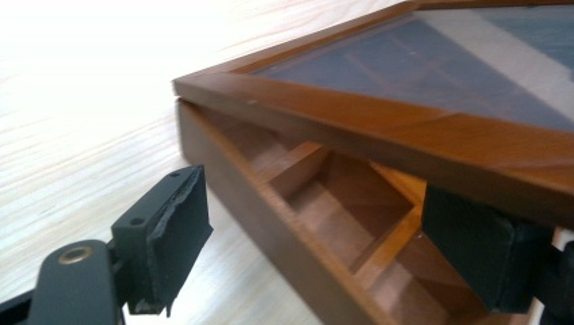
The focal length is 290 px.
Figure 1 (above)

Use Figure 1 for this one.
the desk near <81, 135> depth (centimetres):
19.2
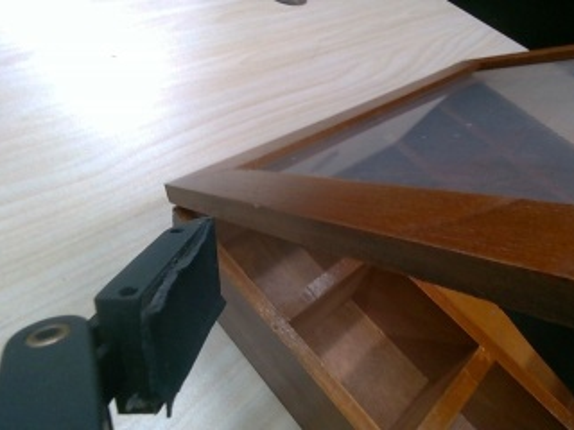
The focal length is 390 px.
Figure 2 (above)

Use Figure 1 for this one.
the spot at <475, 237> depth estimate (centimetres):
7.0
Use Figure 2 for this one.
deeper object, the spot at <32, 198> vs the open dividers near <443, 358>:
spot at <32, 198>
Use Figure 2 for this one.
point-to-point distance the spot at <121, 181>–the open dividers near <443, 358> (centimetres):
20.2
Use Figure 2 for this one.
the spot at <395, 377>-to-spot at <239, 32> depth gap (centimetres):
18.6
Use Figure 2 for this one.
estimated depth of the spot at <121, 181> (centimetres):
24.0
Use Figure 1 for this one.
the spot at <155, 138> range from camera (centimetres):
20.4
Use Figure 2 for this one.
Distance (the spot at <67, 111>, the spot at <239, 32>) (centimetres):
17.9
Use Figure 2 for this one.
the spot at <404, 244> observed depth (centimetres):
7.5
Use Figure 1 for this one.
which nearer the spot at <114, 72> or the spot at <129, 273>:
spot at <129, 273>
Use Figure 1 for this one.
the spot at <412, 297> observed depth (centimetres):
17.4
